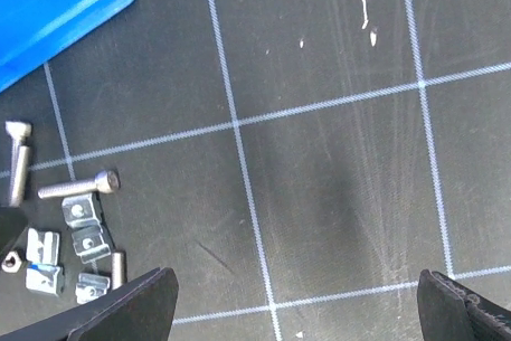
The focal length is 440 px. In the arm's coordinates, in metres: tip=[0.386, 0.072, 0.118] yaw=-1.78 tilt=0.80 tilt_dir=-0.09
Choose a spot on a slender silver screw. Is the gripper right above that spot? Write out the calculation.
Slender silver screw: at (105, 181)
Where the gripper would land: (319, 247)
Offset right in the image: about -0.124 m
Offset up in the image: about 0.037 m
Image right, in the arm's axes = (cos(yaw), sin(yaw)) = (cos(-1.78), sin(-1.78)) = (-0.208, -0.978)
Image up, in the arm's axes = (-sin(yaw), cos(yaw)) = (0.978, -0.208)
Move = offset right * image right + offset up * image up = -0.124 * (-0.208, -0.978) + 0.037 * (0.978, -0.208) = (0.062, 0.114) m
Goal = tip + move = (0.386, 0.072) + (0.062, 0.114) = (0.448, 0.186) m
Length of the move = sqrt(0.062^2 + 0.114^2) = 0.130 m
Lined up (within 0.02 m)? 0.130 >= 0.02, so no
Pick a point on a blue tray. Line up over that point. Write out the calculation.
Blue tray: at (11, 13)
Where the gripper would land: (319, 247)
Offset right in the image: about -0.143 m
Offset up in the image: about 0.115 m
Image right, in the arm's axes = (cos(yaw), sin(yaw)) = (cos(-1.78), sin(-1.78)) = (-0.208, -0.978)
Image up, in the arm's axes = (-sin(yaw), cos(yaw)) = (0.978, -0.208)
Move = offset right * image right + offset up * image up = -0.143 * (-0.208, -0.978) + 0.115 * (0.978, -0.208) = (0.142, 0.116) m
Goal = tip + move = (0.386, 0.072) + (0.142, 0.116) = (0.528, 0.188) m
Length of the move = sqrt(0.142^2 + 0.116^2) = 0.183 m
Already lined up (within 0.02 m)? 0.183 >= 0.02, so no
